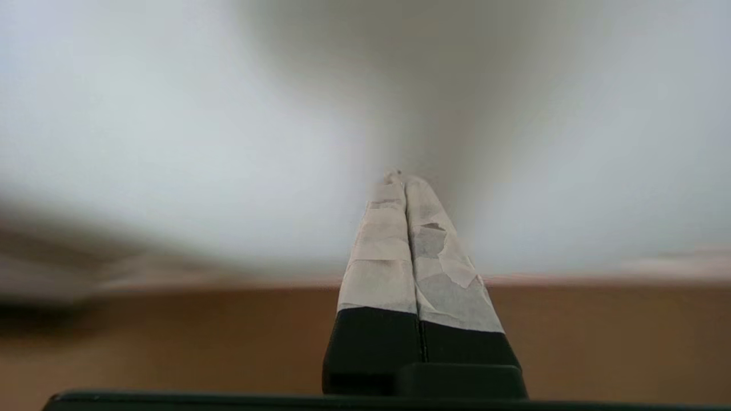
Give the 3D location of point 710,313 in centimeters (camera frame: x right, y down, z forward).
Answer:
(80.1, 24.8, 84.3)

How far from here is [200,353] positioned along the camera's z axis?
0.872 meters

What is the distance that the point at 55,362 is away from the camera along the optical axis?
0.873m

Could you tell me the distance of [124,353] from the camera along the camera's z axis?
34.65 inches

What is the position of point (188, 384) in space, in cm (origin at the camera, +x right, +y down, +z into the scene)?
(-41.6, 41.2, 84.2)

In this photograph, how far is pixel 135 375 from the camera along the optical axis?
86.0 centimetres

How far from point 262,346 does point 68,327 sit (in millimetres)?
508

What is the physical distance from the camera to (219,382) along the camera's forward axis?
2.774 ft

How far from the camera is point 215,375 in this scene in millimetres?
852

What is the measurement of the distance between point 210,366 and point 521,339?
0.730m

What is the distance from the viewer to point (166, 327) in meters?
0.899

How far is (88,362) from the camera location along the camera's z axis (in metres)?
0.875

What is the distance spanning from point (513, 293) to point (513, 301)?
1.9 centimetres

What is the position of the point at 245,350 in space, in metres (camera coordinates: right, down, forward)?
(-0.291, 0.342, 0.870)

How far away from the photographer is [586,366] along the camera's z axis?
81.1 centimetres

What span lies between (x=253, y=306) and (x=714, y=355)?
107.2 centimetres

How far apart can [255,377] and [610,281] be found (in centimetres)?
85.1

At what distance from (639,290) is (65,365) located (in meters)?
1.393
